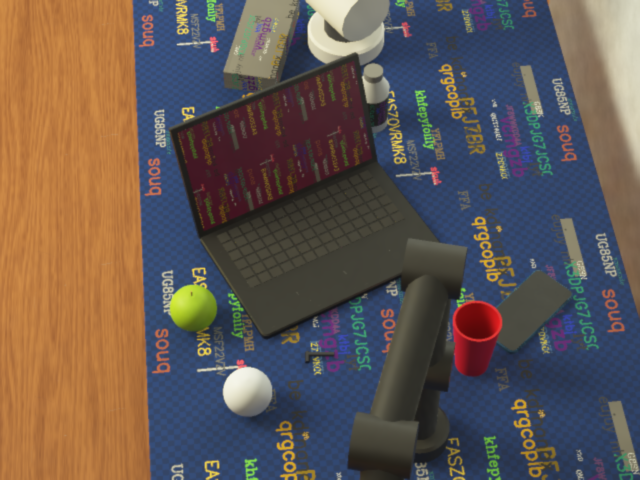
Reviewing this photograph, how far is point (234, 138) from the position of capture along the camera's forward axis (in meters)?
2.14

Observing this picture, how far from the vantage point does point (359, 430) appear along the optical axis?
5.234 ft

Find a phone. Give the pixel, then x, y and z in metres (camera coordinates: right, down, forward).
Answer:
(530,309), at (0.304, 0.100, 2.115)

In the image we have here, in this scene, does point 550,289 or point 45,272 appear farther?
point 45,272

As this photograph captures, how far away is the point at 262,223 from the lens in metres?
2.21

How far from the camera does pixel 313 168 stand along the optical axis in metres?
2.23

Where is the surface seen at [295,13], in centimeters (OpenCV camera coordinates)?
(-4.1, -38.1, 246.4)

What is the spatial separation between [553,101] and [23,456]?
4.049 ft

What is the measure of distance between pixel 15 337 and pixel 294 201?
3.264ft

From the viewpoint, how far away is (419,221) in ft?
7.25

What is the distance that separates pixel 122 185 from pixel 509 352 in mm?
1397

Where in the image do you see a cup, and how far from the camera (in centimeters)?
(475, 336), 205.7 centimeters

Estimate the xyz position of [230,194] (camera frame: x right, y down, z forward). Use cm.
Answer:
(-13.3, -6.8, 218.3)

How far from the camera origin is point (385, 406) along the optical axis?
5.301 ft

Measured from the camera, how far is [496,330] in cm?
200.6

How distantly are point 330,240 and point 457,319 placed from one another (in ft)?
0.89

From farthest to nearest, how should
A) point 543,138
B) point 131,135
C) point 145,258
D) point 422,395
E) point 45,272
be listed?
point 131,135, point 45,272, point 543,138, point 145,258, point 422,395

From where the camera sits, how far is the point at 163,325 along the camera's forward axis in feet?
6.92

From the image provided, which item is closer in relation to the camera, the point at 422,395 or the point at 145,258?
the point at 422,395
